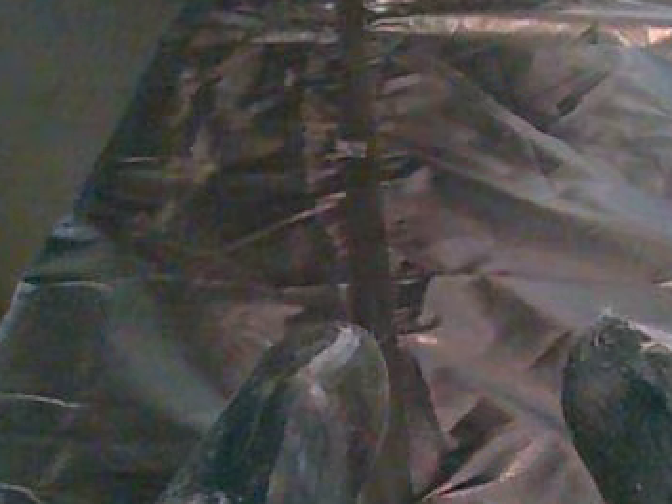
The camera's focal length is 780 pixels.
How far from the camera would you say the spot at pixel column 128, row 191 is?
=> About 341 mm
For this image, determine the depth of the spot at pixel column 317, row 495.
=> About 73 mm
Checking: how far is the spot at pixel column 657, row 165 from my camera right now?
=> About 318 mm
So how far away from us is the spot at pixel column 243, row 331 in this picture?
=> About 264 mm
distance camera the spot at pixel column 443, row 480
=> About 202 mm
